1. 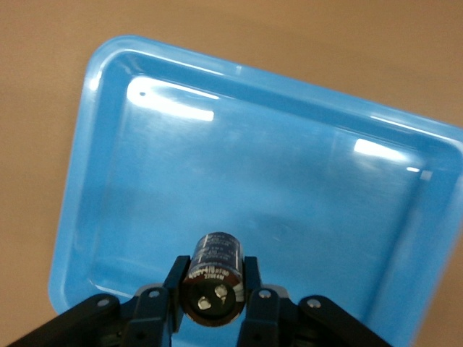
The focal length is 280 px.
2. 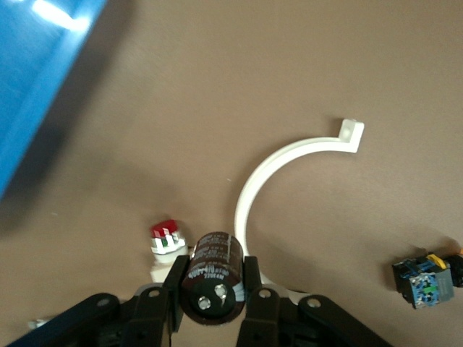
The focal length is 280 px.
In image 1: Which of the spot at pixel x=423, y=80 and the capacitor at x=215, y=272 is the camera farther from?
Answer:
the spot at pixel x=423, y=80
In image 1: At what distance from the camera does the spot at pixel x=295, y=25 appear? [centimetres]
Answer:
approximately 24.3 centimetres
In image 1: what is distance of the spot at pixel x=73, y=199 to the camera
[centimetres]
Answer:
approximately 23.9 centimetres
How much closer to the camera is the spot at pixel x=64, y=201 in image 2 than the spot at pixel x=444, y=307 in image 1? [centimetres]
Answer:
3.8 centimetres
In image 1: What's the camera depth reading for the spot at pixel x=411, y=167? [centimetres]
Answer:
approximately 26.0 centimetres
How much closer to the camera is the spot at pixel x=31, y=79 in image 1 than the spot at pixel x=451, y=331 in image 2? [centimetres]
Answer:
4.0 centimetres
